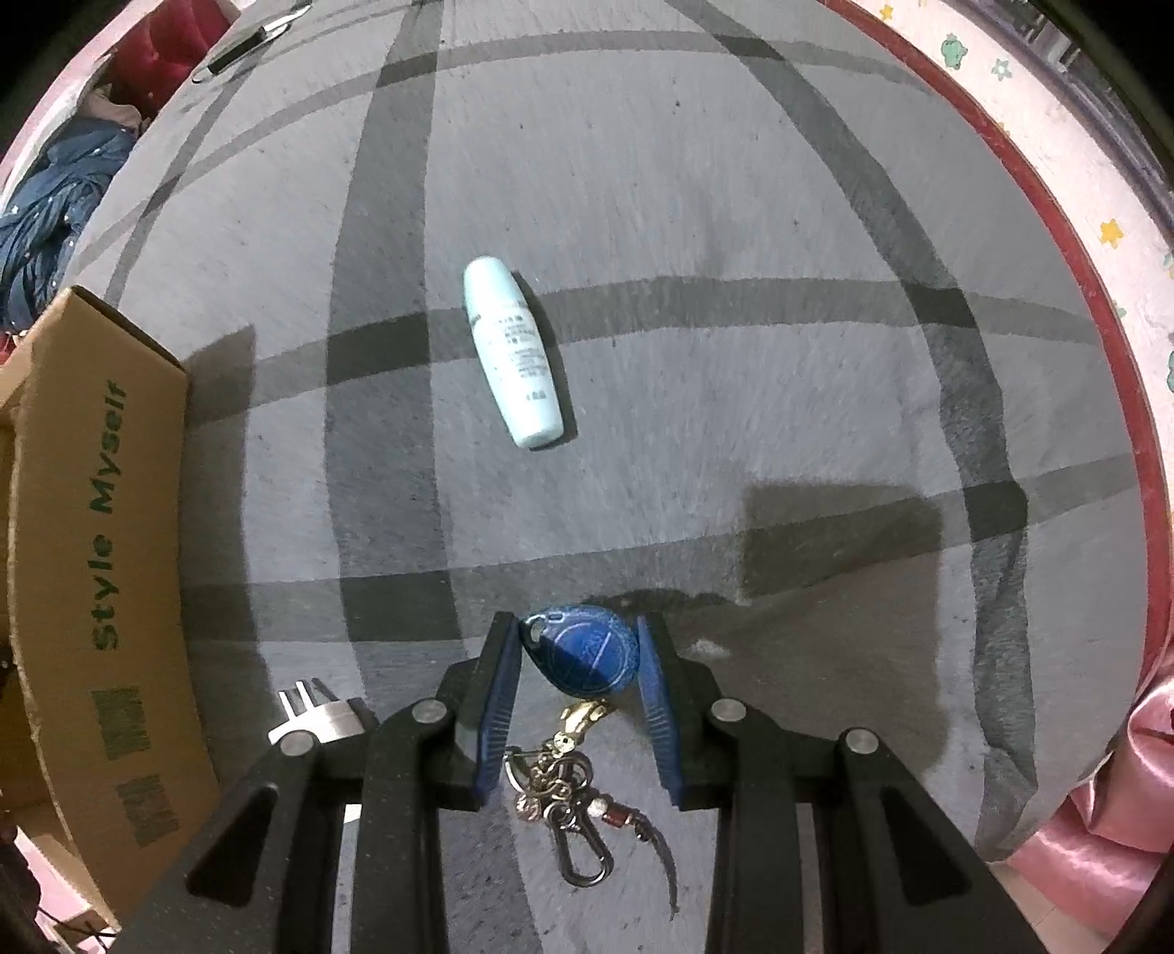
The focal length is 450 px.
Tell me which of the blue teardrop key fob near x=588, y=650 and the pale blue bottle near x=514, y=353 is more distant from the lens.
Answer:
The pale blue bottle
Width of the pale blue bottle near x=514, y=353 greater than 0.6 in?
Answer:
Yes
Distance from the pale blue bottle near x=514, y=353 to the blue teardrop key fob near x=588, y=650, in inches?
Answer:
~4 in
